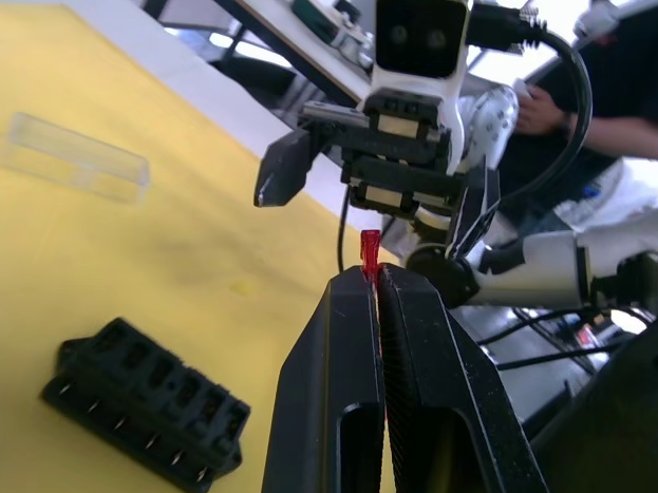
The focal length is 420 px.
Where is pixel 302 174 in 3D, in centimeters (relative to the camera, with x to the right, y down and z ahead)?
(-1.4, -3.8, 22.1)

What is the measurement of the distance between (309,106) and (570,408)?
275 mm

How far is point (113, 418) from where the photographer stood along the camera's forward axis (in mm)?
194

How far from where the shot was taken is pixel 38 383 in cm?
19.5

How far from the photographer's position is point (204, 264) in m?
0.324

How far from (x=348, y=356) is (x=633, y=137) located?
1139 mm

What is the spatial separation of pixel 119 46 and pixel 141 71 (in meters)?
0.049

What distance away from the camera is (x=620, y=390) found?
0.267m

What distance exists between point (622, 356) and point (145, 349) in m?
0.305

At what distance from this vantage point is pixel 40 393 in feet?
0.626

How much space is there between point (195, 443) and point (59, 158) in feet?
0.750

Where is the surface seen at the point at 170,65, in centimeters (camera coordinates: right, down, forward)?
(-21.4, -24.5, 56.0)

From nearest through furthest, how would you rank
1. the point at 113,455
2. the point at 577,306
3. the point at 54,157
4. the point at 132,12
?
the point at 113,455
the point at 54,157
the point at 577,306
the point at 132,12

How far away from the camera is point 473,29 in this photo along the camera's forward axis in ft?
0.644

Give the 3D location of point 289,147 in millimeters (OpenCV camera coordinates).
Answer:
(-19, -48, 203)

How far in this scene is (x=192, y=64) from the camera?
0.619 metres

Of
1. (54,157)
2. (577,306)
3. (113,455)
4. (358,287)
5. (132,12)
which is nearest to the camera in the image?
(358,287)

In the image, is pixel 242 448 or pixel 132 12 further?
pixel 132 12

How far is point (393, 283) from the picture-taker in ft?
0.267

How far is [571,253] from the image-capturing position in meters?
0.366

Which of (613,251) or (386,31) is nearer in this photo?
(386,31)

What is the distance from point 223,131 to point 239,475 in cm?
40.6
